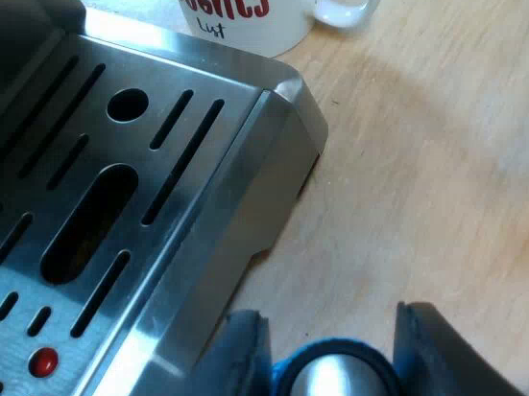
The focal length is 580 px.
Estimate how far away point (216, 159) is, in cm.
24.3
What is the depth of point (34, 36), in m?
0.278
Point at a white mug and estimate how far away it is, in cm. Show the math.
Pixel: (261, 16)
Opposite edges: (185, 17), (368, 17)
Apparent size = 368 - 185 = 183 px
Physical size ~ 10.2 cm
Depth = focal length * physical size / apparent size = 580 * 10.2 / 183 = 32.3 cm
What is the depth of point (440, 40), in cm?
33.7
